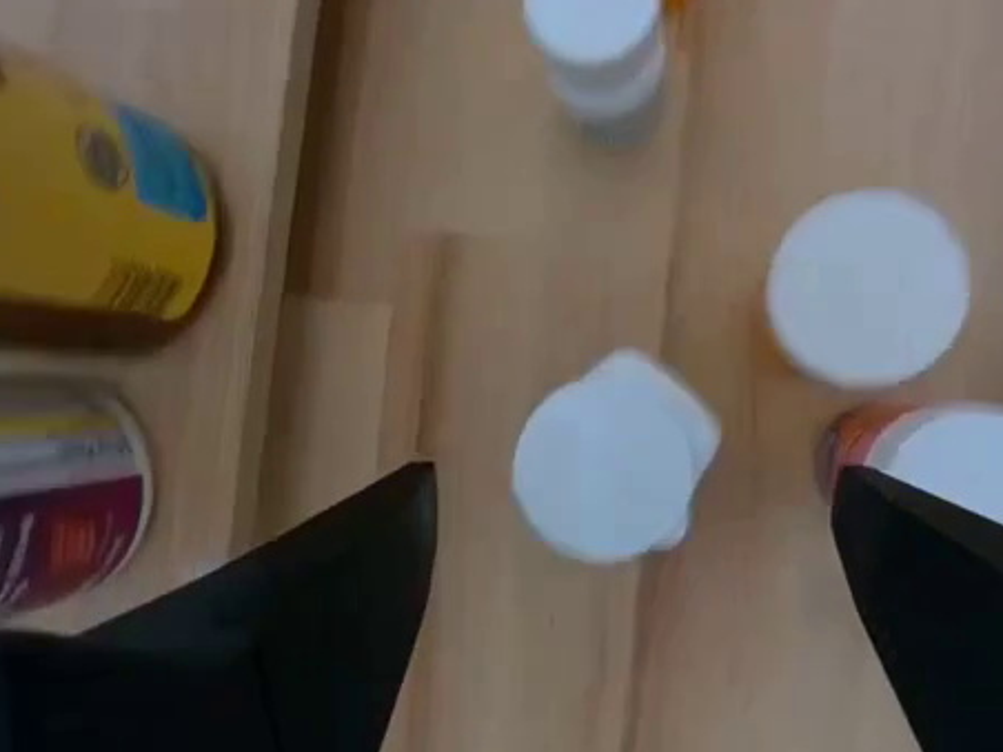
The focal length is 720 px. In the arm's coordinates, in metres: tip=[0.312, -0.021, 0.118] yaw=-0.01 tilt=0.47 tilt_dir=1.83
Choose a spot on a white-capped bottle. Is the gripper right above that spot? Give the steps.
White-capped bottle: pixel (613, 455)
Spot straight below the gripper: (661, 489)
Error right in the image ≈ -0.010 m
Error up in the image ≈ 0.008 m
Image right, in the arm's axes = (cos(yaw), sin(yaw)) = (cos(-0.01), sin(-0.01)) = (1.000, -0.010)
Image up, in the arm's axes = (-sin(yaw), cos(yaw)) = (0.010, 1.000)
Move = error right × image right + error up × image up = -0.010 × (1.000, -0.010) + 0.008 × (0.010, 1.000) = (-0.010, 0.008) m
New position = tip + move = (0.312, -0.021) + (-0.010, 0.008) = (0.302, -0.013) m
Distance to move = √((-0.010)² + 0.008²) = 0.013 m
Lined up (within 0.02 m)? 0.013 < 0.02, so yes
